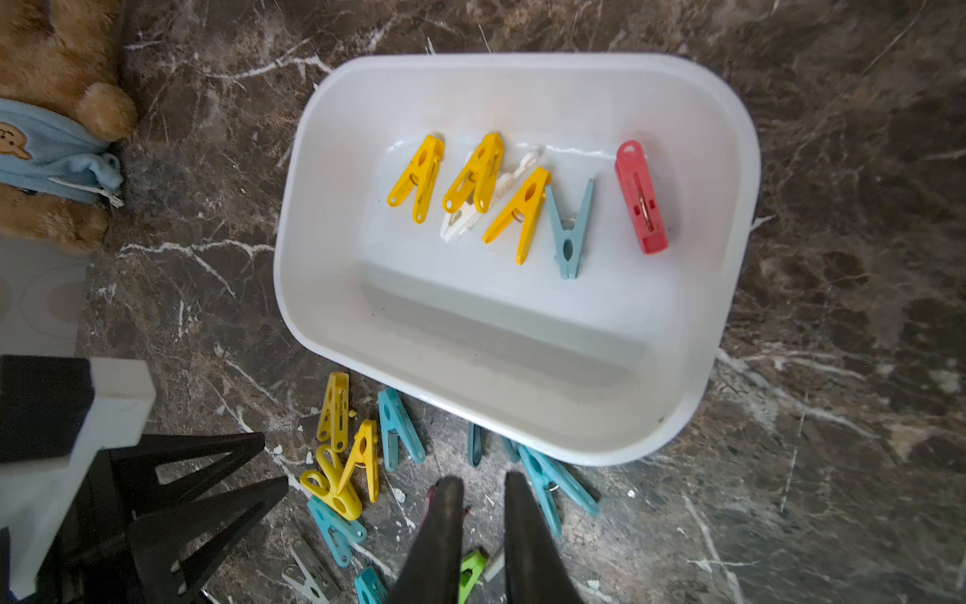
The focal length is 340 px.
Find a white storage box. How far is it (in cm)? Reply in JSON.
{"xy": [469, 367], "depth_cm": 22.3}
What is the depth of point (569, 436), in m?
0.154
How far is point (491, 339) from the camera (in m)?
0.228
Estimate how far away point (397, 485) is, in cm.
26.0
